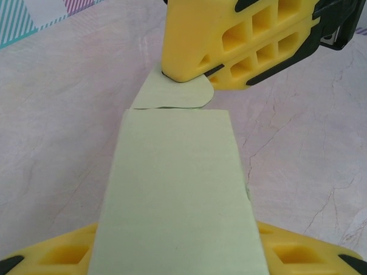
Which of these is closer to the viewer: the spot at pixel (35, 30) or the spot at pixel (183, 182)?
The spot at pixel (183, 182)
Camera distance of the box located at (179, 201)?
About 5.7 cm
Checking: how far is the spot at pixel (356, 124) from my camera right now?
About 30.3 cm
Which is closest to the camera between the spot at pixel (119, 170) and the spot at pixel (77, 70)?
The spot at pixel (119, 170)
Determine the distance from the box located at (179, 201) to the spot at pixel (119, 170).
About 1.8 cm
